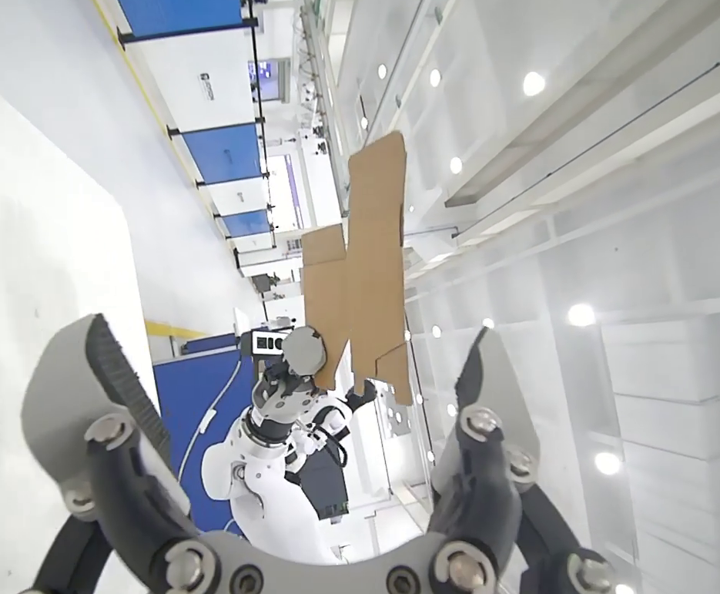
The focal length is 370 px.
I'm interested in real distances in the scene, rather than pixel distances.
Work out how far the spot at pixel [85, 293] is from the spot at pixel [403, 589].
~0.54 metres
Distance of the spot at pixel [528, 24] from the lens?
~3.87 metres
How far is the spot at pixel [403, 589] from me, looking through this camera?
~0.06 metres
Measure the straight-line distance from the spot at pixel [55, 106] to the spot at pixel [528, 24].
~4.23 metres
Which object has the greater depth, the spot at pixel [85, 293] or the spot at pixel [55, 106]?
The spot at pixel [55, 106]
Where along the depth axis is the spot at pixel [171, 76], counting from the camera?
~3.41 metres
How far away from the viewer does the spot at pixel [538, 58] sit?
~3.89 metres
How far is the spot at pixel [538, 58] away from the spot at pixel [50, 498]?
~4.87 metres
